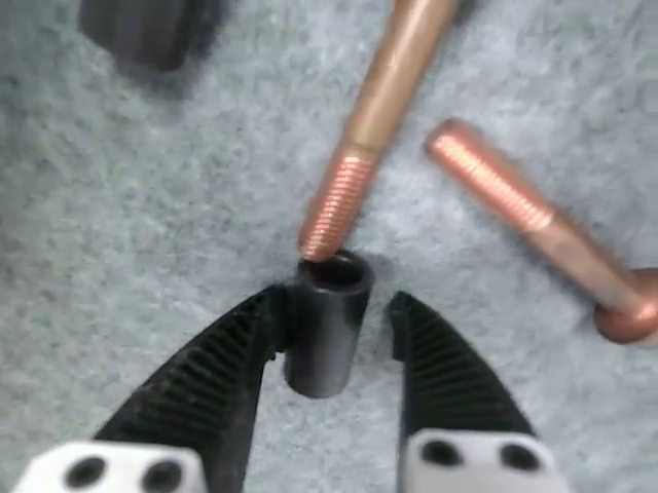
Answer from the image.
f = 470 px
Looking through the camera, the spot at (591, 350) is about 12.3 cm away.
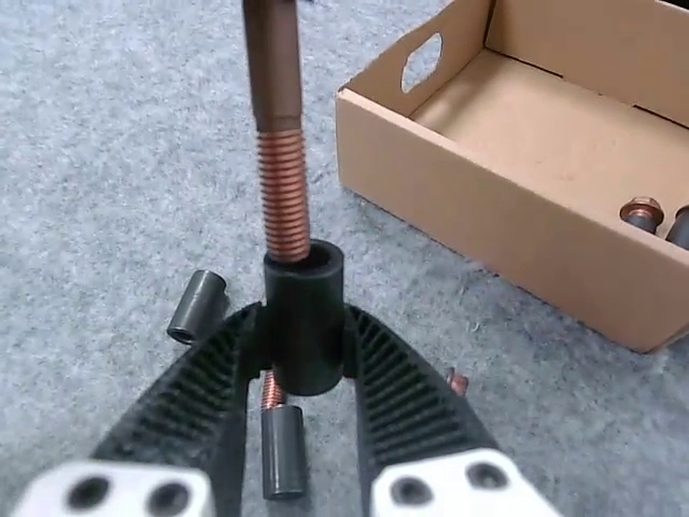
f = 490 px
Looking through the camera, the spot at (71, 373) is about 23.2 cm away.
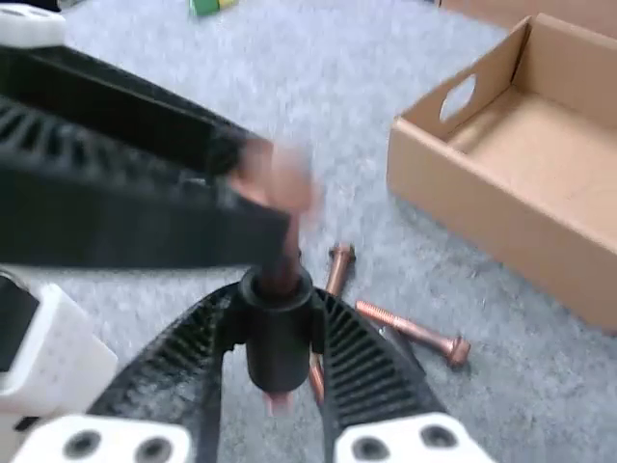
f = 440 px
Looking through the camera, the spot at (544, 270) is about 27.2 cm away.
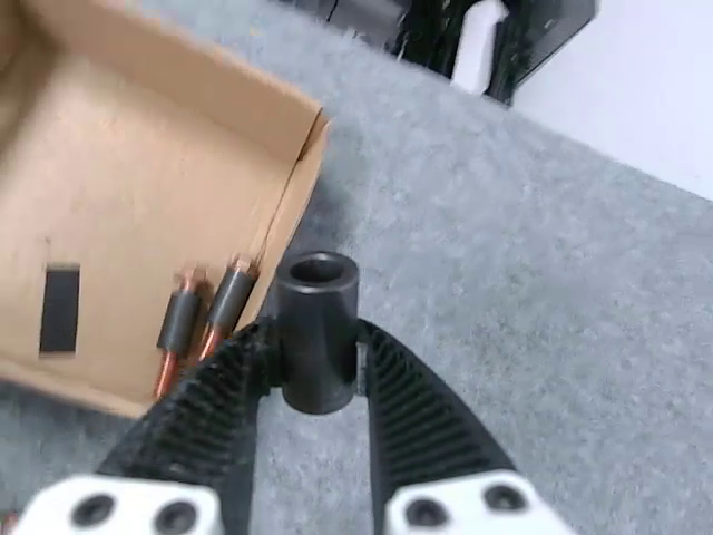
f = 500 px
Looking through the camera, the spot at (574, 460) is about 35.5 cm away.
